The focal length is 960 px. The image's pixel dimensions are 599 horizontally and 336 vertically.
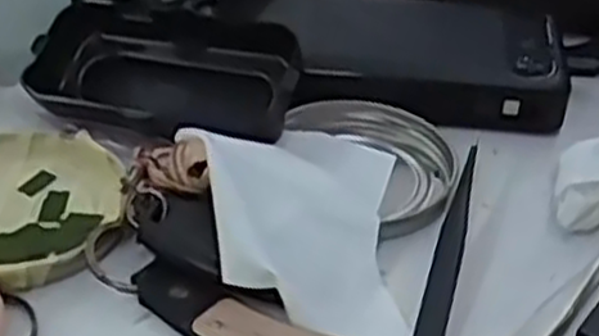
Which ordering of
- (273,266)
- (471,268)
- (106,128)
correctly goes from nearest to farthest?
(273,266) → (471,268) → (106,128)

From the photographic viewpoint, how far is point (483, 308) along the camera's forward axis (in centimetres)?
32.6

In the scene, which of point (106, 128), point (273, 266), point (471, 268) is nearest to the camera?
point (273, 266)

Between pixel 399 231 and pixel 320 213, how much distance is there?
31mm

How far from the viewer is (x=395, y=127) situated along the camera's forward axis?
1.319ft

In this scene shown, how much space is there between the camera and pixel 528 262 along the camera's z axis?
34.7 cm

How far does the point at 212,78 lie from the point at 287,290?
0.135m

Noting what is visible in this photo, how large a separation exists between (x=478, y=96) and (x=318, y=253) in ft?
0.386

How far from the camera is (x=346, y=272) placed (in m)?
0.323

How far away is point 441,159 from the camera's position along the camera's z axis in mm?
390

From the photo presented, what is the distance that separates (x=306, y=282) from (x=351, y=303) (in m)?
0.017

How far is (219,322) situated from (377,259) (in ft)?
0.208

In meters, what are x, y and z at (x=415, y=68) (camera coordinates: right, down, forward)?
(0.049, -0.041, 0.399)

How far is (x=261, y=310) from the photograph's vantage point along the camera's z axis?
1.016ft

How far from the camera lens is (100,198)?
36.0 cm

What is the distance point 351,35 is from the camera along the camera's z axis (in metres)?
0.418

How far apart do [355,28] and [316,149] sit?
0.242 feet

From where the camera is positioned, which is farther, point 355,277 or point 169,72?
point 169,72

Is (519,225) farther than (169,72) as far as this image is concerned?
No

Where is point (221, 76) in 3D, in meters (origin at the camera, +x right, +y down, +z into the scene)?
(-0.032, -0.039, 0.406)

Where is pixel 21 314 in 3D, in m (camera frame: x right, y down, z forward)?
(-0.089, 0.047, 0.310)

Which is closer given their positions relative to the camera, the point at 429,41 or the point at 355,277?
the point at 355,277

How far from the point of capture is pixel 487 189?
378mm
